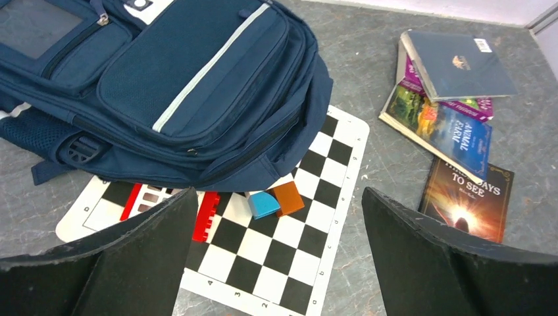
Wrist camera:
What's the distance between pixel (495, 57) and pixel (166, 234) (cm)? No need to be exact. Format: JSON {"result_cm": 72}
Please tell me the depth of pixel (74, 262) as seen from the camera. (Unit: cm) No need to be exact. Format: JSON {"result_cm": 6}
Which of the two, pixel (230, 218) or pixel (495, 57), is further from the camera? Format: JSON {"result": "pixel (495, 57)"}
Which one's further back, pixel (166, 234) or pixel (302, 101)? Format: JSON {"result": "pixel (302, 101)"}
